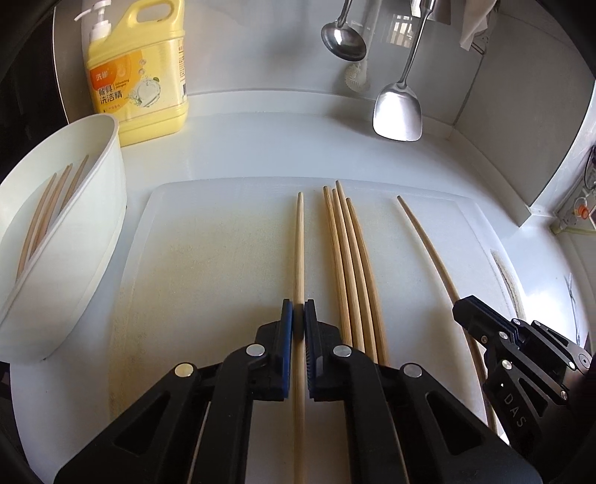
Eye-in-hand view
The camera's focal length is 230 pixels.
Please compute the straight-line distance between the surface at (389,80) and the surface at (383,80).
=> About 1.2 centimetres.
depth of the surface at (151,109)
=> About 21.2 centimetres.
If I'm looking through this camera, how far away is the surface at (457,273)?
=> About 16.7 centimetres.
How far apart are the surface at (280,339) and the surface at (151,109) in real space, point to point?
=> About 31.4 centimetres.
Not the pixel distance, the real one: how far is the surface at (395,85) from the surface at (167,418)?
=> About 41.5 centimetres.
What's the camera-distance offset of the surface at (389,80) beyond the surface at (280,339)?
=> About 21.7 centimetres.
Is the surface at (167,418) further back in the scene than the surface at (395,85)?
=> No.
